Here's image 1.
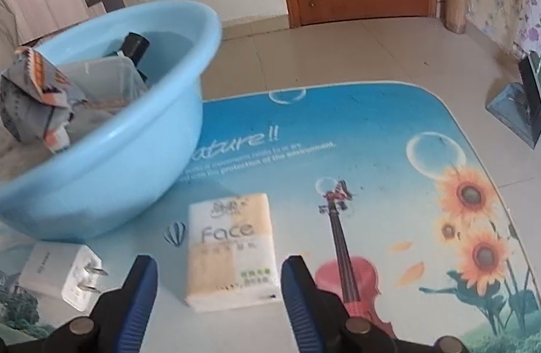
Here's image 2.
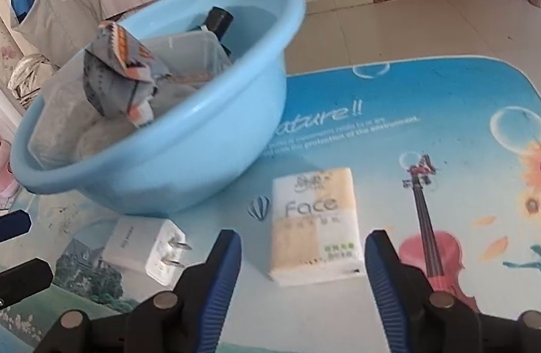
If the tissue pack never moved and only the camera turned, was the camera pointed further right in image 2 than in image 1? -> no
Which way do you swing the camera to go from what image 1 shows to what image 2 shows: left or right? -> left
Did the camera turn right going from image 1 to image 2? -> no
